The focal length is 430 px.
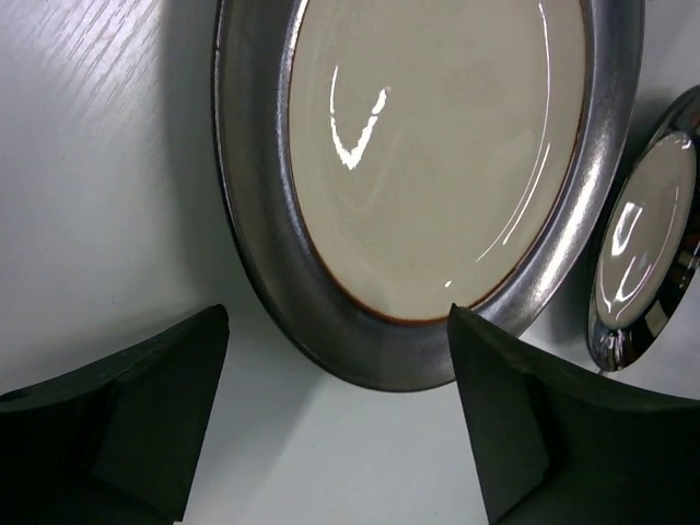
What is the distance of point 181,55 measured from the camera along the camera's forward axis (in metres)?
0.119

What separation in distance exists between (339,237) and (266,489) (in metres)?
0.115

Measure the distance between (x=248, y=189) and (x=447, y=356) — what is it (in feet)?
0.406

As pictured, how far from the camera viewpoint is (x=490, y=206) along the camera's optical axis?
208 millimetres

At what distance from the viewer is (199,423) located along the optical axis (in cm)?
12.7

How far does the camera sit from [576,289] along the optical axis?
31.1 centimetres

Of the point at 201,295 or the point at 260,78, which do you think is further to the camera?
the point at 201,295

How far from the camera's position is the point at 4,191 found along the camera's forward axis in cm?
10.5

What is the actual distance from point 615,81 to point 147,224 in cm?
22.0

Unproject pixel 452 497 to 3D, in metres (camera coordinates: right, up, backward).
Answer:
(0.067, -0.160, -0.290)

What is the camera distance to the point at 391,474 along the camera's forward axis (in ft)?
0.782

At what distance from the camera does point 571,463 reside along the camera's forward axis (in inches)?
2.65

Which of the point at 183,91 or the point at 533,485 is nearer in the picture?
the point at 533,485

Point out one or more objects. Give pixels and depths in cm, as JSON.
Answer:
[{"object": "grey-rimmed plate", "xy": [438, 164], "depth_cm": 18.0}]

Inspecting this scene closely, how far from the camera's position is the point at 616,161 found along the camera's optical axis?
0.230 metres

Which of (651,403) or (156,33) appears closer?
(651,403)

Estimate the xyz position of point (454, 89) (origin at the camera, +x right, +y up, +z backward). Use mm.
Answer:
(40, 70, -172)

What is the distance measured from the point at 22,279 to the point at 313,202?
0.088m
